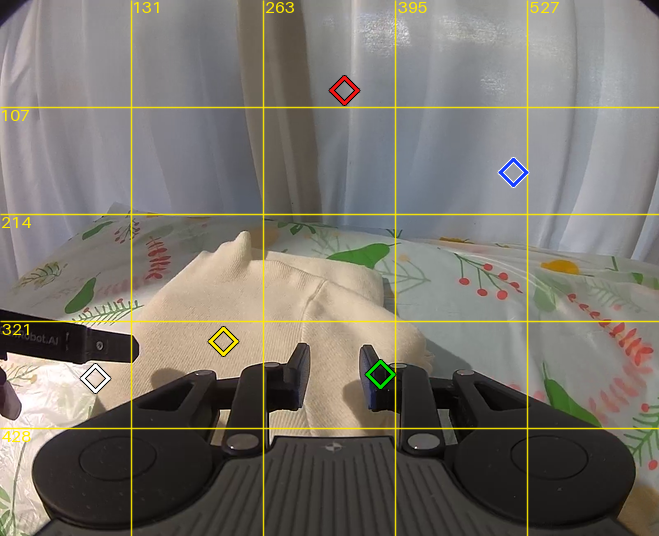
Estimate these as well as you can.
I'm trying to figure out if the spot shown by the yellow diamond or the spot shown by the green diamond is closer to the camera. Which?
The spot shown by the green diamond
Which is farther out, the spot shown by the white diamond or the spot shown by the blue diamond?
The spot shown by the blue diamond
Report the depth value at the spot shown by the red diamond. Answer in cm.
35.3cm
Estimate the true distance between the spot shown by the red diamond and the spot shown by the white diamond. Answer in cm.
45.2cm
